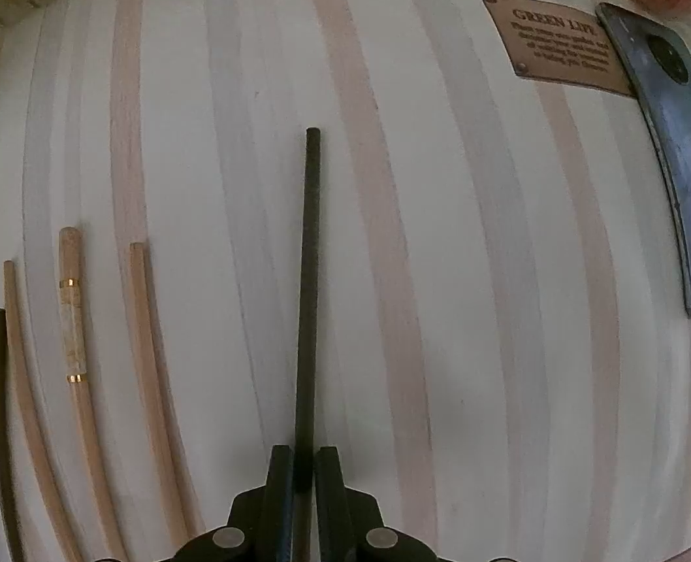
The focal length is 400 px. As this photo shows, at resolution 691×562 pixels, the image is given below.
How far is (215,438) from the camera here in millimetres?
119

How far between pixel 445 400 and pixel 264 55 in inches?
5.54

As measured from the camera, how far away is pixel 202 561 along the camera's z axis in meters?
0.058

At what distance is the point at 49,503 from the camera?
10.9 cm

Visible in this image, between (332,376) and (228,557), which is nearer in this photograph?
(228,557)

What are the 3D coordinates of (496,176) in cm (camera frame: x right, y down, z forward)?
(5.3, -3.8, 13.1)

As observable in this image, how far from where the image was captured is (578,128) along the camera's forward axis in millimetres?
135

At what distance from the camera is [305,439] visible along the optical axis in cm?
11.6

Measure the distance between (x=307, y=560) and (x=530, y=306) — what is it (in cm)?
11.5

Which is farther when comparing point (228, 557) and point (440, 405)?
point (440, 405)

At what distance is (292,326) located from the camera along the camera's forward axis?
12.4 centimetres

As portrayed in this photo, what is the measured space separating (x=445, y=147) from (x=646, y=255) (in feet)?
0.307

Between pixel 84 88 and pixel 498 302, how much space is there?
0.182 m

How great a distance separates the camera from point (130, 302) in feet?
0.399

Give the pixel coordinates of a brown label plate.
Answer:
[557,43]

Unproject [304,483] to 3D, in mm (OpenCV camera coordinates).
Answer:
(-12, 63, 113)

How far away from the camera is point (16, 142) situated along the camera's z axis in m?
0.126
